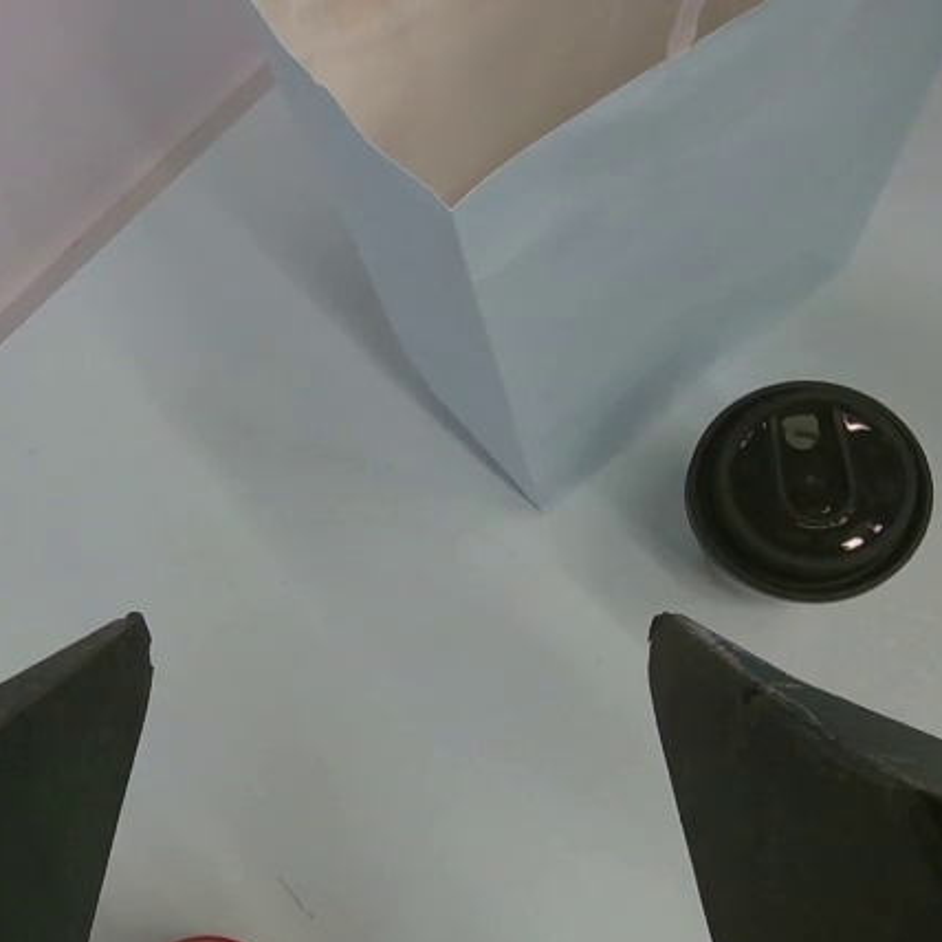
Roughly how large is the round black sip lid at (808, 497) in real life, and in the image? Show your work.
Real size ≈ 8.6 cm
Edges: (808, 384), (808, 599)
Size in pixels = 599 − 384 = 215 px
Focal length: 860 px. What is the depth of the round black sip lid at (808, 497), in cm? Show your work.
Distance = focal length × real size ÷ size in pixels = 860 × 8.6 ÷ 215 = 34.4 cm
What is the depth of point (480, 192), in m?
0.210
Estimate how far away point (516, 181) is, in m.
0.213
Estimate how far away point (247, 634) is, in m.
0.472
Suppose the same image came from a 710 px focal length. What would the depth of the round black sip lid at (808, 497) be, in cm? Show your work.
Distance = focal length × real size ÷ size in pixels = 710 × 8.6 ÷ 215 = 28.4 cm
